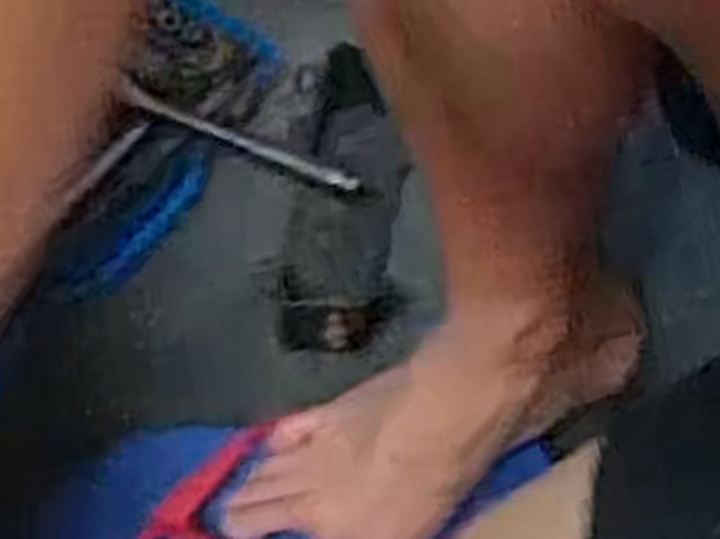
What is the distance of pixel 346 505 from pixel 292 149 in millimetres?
246

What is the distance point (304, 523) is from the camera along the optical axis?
769 millimetres

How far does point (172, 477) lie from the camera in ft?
2.651

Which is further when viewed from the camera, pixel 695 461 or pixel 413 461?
pixel 413 461

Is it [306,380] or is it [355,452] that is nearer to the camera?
[355,452]

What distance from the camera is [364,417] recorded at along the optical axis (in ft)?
2.610

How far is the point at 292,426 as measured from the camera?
802 mm

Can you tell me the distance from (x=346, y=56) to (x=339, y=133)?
56 millimetres

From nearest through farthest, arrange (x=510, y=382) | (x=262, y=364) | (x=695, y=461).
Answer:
(x=695, y=461) < (x=510, y=382) < (x=262, y=364)

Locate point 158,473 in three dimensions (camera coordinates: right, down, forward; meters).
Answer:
(-0.115, 0.116, 0.808)

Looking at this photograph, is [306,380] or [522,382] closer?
[522,382]

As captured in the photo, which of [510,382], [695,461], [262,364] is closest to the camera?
[695,461]

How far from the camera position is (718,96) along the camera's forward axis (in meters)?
0.550

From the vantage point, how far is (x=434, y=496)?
0.736m

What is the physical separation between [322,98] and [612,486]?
0.380 meters

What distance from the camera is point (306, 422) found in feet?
2.634

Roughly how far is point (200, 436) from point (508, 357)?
0.676ft

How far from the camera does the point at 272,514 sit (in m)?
0.774

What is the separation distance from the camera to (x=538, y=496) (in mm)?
640

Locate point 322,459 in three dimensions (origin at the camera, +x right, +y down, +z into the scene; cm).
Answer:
(-2.1, 10.5, 78.5)

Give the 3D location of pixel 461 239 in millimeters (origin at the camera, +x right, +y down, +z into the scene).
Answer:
(50, -15, 694)

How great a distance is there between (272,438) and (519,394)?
0.159m

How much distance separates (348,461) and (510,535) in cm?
15.7
